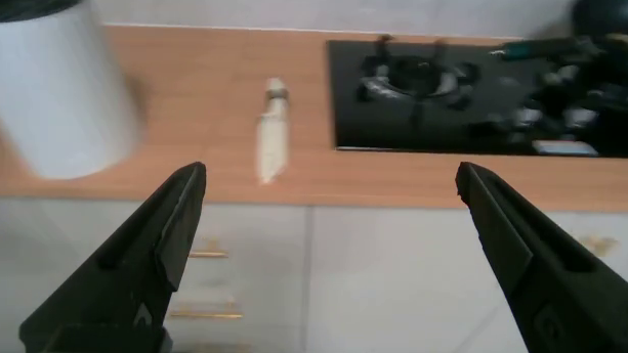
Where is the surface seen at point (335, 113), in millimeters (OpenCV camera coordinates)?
(36, -109, 575)

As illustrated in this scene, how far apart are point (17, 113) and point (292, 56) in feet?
1.63

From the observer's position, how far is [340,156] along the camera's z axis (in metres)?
0.50

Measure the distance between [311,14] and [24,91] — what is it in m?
0.69

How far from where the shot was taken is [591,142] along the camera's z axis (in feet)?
1.77

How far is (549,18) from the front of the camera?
35.61 inches

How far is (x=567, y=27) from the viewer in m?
0.92

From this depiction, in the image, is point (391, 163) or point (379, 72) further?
point (379, 72)

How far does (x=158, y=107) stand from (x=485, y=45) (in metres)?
0.77

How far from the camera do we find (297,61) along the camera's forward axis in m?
0.71

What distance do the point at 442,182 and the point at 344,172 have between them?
0.14 metres

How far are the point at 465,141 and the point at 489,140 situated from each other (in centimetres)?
4.0

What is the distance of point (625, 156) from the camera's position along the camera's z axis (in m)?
0.52

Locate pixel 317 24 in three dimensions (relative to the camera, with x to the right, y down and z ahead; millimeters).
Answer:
(7, -407, 891)

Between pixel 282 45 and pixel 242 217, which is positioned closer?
pixel 242 217

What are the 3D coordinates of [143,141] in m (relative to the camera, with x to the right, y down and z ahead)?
(-0.258, -0.053, 0.502)

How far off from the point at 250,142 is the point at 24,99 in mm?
271

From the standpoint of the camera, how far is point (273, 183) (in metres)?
0.46

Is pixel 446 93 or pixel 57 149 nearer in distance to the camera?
pixel 57 149

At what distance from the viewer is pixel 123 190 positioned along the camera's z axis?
0.45 meters

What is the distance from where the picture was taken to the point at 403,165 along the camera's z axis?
493 millimetres
